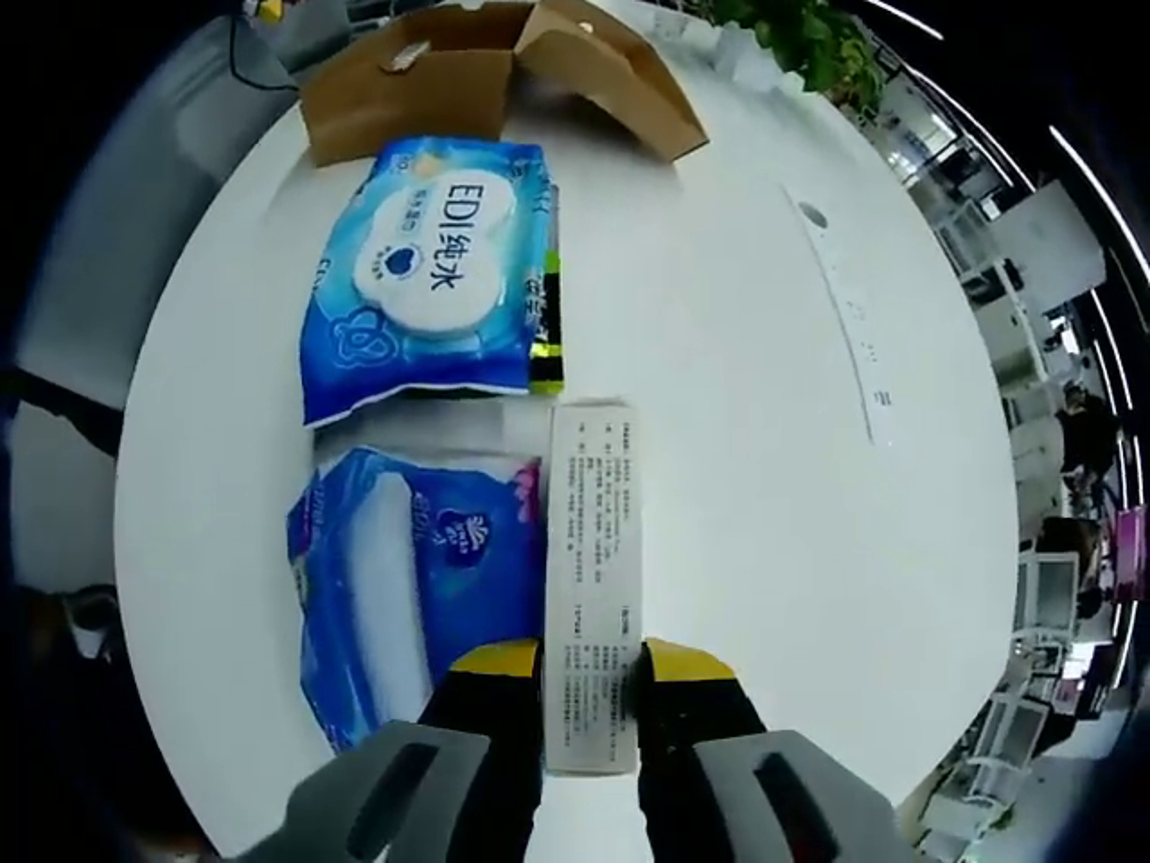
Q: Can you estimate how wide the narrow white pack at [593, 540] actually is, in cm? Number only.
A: 2.8
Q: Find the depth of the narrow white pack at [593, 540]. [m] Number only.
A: 0.108
